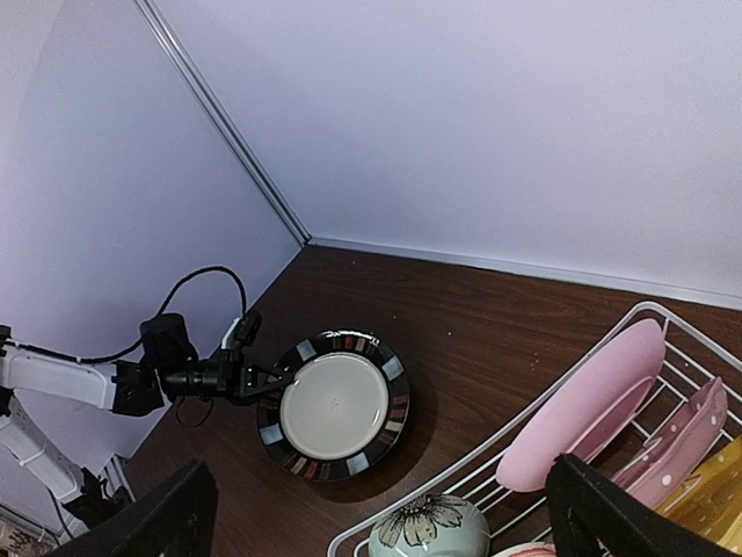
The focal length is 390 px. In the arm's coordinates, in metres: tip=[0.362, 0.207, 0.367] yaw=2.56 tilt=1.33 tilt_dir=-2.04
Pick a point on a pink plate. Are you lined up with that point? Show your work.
Pink plate: pixel (596, 403)
Where the gripper would land if it went straight down: below the picture
Offset right in the picture ≈ 0.088 m
Offset up in the picture ≈ 0.089 m
Picture right, in the arm's axes = (cos(yaw), sin(yaw)) = (cos(2.56), sin(2.56)) = (-0.836, 0.549)
Picture up, in the arm's axes = (-sin(yaw), cos(yaw)) = (-0.549, -0.836)
Move = offset right × picture right + offset up × picture up = 0.088 × (-0.836, 0.549) + 0.089 × (-0.549, -0.836) = (-0.122, -0.026) m
Goal = tip + move = (0.362, 0.207) + (-0.122, -0.026) = (0.240, 0.181) m
Distance to move = √((-0.122)² + (-0.026)²) = 0.125 m
Lined up (within 0.02 m)? 0.125 ≥ 0.02, so no
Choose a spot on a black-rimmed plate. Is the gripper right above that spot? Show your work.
Black-rimmed plate: pixel (339, 418)
Where the gripper would land if it went straight down: below the picture
Offset right in the picture ≈ -0.202 m
Offset up in the picture ≈ 0.240 m
Picture right, in the arm's axes = (cos(yaw), sin(yaw)) = (cos(2.56), sin(2.56)) = (-0.836, 0.549)
Picture up, in the arm's axes = (-sin(yaw), cos(yaw)) = (-0.549, -0.836)
Move = offset right × picture right + offset up × picture up = -0.202 × (-0.836, 0.549) + 0.240 × (-0.549, -0.836) = (0.037, -0.312) m
Goal = tip + move = (0.362, 0.207) + (0.037, -0.312) = (0.399, -0.105) m
Distance to move = √(0.037² + (-0.312)²) = 0.314 m
Lined up (within 0.02 m)? 0.314 ≥ 0.02, so no
